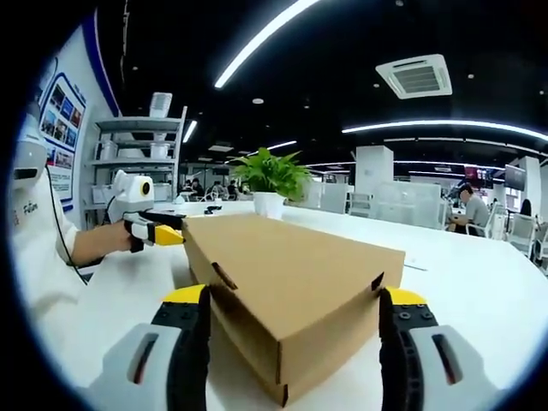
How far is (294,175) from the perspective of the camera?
825 millimetres

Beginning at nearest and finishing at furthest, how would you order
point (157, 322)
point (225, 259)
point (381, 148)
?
point (157, 322) → point (225, 259) → point (381, 148)

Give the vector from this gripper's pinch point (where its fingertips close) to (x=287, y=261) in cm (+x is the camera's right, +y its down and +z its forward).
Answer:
(-1.2, -1.6, 0.5)

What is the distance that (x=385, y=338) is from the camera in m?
0.06

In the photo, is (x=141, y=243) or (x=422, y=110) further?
(x=422, y=110)

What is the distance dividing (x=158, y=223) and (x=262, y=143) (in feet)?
18.84

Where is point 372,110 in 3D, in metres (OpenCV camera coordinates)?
(1.712, -1.980, 2.952)

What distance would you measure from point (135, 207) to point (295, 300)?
0.32 meters

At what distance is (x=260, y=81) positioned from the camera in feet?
8.10

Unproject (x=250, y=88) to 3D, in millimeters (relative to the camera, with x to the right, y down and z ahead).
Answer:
(-674, -2176, 2680)

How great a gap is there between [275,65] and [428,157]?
5.32 metres

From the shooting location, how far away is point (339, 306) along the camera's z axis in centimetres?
8.0

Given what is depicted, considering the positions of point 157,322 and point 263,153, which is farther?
point 263,153

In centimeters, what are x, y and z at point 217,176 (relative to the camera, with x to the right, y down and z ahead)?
(-243.8, -111.8, 583.4)

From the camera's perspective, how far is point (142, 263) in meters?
0.27

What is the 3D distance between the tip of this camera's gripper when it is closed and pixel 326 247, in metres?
0.05

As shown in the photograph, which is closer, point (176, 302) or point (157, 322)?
point (157, 322)

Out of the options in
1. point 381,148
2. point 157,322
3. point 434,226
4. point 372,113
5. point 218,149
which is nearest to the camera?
point 157,322

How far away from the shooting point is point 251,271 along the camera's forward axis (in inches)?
4.52

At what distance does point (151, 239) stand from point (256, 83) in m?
3.20

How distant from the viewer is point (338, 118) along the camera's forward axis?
11.879ft

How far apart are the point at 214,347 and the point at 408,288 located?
0.952 ft

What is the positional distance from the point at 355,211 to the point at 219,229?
11.142 feet

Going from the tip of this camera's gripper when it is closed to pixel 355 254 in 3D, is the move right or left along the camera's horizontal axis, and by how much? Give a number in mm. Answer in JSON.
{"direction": "right", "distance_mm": 48}

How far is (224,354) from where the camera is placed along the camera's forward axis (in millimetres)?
118

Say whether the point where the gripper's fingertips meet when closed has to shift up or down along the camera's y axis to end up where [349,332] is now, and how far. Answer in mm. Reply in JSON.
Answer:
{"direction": "down", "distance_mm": 25}

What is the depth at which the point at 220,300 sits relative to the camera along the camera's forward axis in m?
0.11
